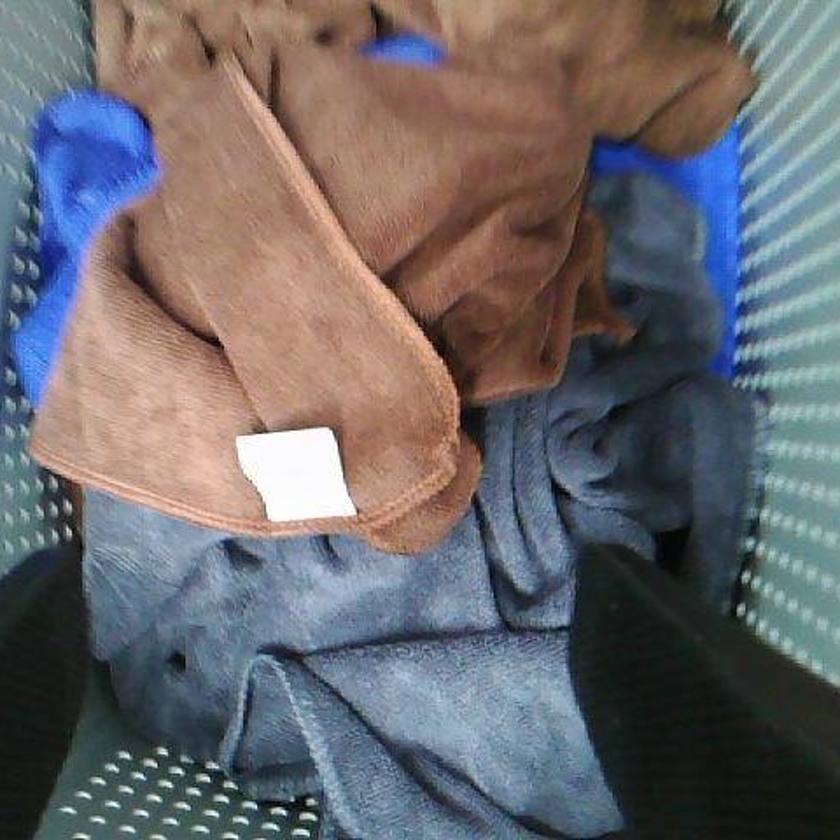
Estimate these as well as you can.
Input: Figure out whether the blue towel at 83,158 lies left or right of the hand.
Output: Left!
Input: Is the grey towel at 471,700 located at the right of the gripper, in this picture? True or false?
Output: true
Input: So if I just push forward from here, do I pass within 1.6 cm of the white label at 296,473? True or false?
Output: false
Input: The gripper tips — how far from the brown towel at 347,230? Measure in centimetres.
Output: That's about 14.0 cm.
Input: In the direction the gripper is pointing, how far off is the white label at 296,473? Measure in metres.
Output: Estimated 0.119 m.
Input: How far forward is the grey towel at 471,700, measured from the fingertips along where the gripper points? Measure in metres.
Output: 0.104 m in the pointing direction.
